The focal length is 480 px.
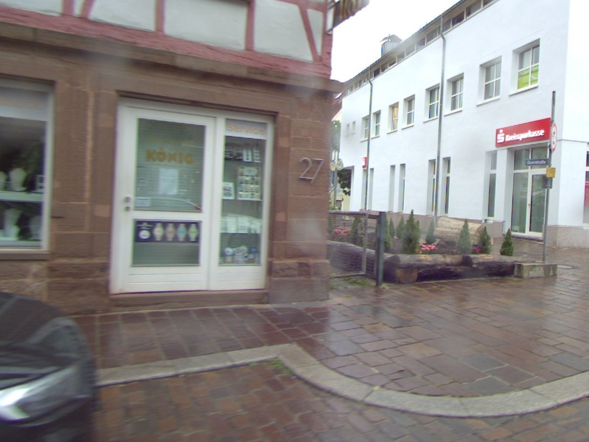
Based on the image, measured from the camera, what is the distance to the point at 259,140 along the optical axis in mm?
6537

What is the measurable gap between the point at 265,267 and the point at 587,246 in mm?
12457

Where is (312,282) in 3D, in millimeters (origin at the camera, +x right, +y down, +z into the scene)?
(254, 793, 6455)

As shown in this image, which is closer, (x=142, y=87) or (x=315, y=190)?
(x=142, y=87)

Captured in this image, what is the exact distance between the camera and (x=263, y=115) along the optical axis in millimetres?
6268

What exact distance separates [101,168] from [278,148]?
2032mm

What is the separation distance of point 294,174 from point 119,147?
206 cm

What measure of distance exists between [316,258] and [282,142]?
1.54 metres

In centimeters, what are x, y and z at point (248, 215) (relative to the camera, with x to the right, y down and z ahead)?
(-60, -7, 667)

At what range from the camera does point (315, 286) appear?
21.2ft

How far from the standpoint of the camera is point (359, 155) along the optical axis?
3231 cm

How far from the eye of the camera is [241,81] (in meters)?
6.06

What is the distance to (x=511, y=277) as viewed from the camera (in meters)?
8.50

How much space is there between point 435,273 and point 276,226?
12.0 feet

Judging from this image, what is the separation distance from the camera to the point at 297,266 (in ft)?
20.9

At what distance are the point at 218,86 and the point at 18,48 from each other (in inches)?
78.8

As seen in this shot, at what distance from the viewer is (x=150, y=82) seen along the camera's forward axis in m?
5.70

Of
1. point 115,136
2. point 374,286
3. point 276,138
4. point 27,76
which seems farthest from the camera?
point 374,286

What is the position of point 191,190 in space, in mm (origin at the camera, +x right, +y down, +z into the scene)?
(-1301, -380, 6428)

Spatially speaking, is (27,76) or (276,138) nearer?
(27,76)

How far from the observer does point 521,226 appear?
16056 mm

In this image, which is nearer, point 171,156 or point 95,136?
point 95,136

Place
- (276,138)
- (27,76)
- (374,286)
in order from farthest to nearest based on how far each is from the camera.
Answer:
(374,286), (276,138), (27,76)
